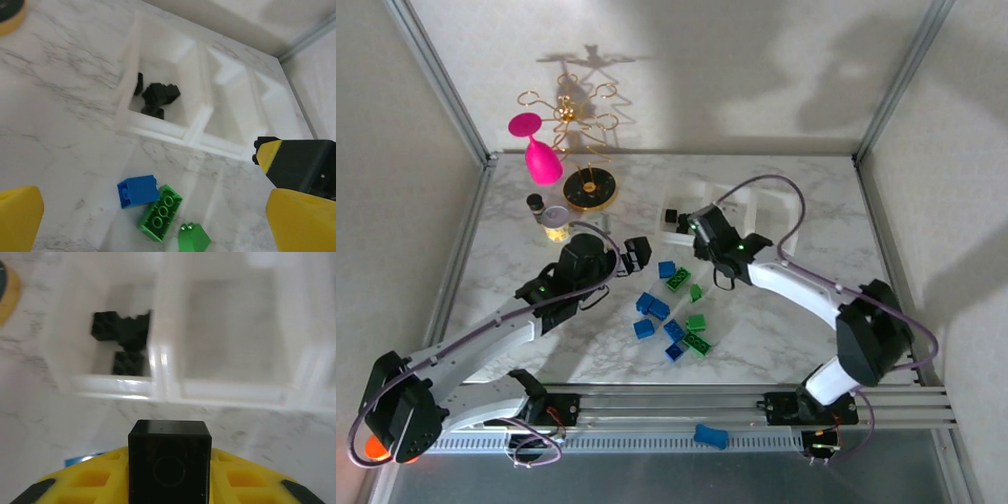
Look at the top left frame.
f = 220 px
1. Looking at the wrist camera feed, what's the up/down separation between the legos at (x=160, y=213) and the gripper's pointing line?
16.5 cm down
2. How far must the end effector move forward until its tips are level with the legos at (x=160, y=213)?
about 13.0 cm
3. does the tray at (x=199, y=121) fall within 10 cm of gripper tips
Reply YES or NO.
NO
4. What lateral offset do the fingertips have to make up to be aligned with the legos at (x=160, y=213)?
0.8 cm to the right
